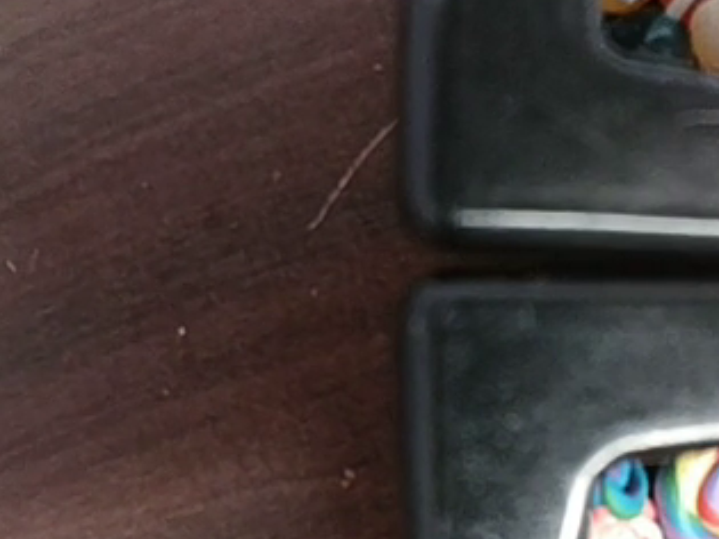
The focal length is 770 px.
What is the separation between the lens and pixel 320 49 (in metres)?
0.177

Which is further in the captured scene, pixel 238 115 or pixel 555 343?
pixel 238 115

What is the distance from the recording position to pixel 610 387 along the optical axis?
0.140ft

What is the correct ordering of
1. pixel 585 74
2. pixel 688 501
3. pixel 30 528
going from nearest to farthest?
pixel 585 74
pixel 688 501
pixel 30 528

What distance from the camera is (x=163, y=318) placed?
17.2 centimetres

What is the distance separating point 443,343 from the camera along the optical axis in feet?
0.143

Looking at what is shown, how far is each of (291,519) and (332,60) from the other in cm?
10.6

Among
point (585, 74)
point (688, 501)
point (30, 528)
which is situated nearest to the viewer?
point (585, 74)

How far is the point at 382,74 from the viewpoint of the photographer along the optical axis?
0.581ft

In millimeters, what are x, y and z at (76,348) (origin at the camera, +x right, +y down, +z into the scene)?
(-66, 17, 171)

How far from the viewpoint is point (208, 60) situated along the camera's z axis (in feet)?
0.577

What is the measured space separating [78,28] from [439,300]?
16.3 centimetres

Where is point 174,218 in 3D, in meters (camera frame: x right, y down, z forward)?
(-0.042, -0.012, 0.173)

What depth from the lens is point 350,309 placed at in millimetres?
173

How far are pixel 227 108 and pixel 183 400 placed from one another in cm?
6.7

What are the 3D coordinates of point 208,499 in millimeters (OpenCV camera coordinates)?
(-36, 52, 169)

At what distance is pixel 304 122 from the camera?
17.6cm

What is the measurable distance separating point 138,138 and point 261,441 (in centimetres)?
7.5

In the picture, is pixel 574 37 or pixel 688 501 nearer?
pixel 574 37

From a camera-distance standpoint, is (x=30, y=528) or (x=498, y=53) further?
(x=30, y=528)

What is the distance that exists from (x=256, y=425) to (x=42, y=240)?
6.7cm

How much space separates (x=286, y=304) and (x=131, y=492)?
0.057 meters

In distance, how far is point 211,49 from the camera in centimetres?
17.6
